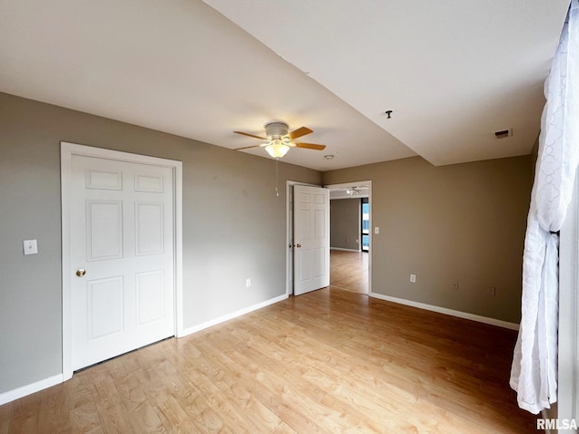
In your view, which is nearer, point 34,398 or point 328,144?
point 34,398

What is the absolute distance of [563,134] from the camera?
119 centimetres

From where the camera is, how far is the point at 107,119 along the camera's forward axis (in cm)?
235

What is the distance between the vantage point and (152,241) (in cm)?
270

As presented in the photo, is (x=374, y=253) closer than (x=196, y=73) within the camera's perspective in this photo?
No

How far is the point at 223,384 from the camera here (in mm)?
2049

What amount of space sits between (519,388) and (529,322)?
0.42 meters

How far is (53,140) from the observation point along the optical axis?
2068mm

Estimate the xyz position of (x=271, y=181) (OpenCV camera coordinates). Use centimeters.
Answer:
(-30, -59, 394)

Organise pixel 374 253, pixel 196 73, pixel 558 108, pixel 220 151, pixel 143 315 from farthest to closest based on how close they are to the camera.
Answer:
pixel 374 253
pixel 220 151
pixel 143 315
pixel 196 73
pixel 558 108

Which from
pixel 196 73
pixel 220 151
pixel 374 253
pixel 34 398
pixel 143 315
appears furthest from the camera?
pixel 374 253

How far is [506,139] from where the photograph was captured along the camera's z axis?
2416mm

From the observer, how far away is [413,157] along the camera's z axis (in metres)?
3.83

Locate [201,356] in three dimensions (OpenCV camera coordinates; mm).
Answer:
(-912, 1451, 2473)

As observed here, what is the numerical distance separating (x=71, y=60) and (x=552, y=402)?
3.44m

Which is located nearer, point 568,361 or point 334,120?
point 568,361

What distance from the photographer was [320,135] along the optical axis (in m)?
2.78

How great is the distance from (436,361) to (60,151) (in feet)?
13.2

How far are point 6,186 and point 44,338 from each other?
1.29m

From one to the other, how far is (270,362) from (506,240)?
11.0ft

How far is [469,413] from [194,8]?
10.0 ft

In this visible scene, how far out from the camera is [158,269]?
9.03 ft

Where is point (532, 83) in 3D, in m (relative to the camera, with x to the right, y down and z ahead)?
(1.49, -0.82, 1.44)
